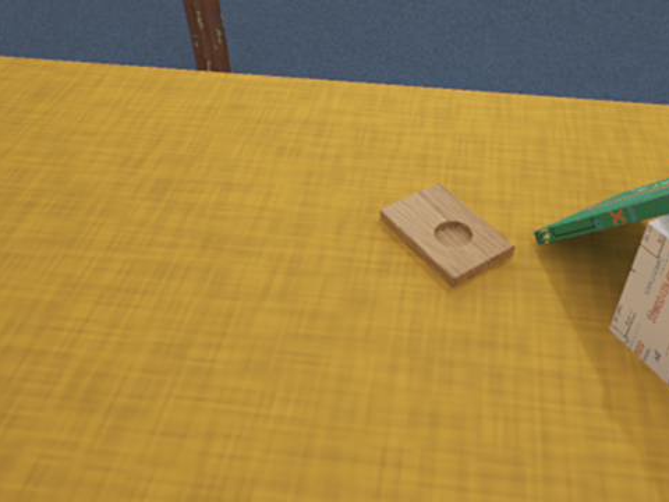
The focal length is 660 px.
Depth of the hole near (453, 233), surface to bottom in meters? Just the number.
0.006
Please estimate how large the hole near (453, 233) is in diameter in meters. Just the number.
0.025
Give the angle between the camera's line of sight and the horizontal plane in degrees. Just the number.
44
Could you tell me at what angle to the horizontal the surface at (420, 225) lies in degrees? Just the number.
0
